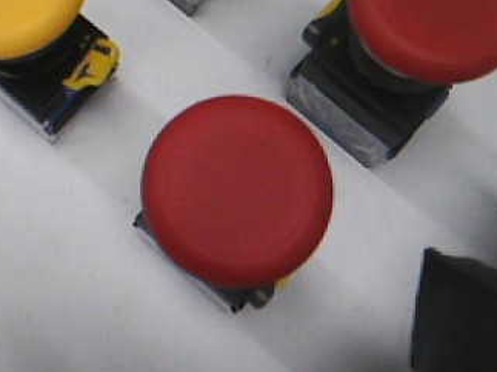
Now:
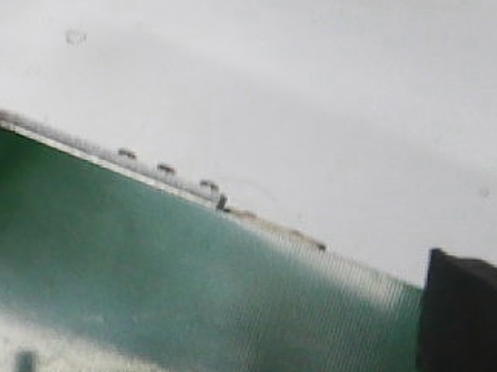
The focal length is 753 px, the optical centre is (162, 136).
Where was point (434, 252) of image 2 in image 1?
on the gripper
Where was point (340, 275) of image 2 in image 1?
out of view
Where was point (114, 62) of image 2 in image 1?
out of view
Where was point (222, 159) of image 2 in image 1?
out of view
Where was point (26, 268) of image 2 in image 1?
out of view
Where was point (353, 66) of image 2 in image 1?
out of view
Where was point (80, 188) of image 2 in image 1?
out of view
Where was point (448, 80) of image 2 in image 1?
out of view
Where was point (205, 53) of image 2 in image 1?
out of view
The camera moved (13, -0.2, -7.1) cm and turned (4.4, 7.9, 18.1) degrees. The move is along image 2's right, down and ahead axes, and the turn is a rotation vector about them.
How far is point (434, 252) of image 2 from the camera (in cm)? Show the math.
In image 1: it moves with the camera, so can't triangulate
Estimated depth ≈ 10.6 cm
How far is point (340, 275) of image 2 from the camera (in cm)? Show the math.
In image 1: out of view, so can't triangulate
Estimated depth ≈ 22.4 cm
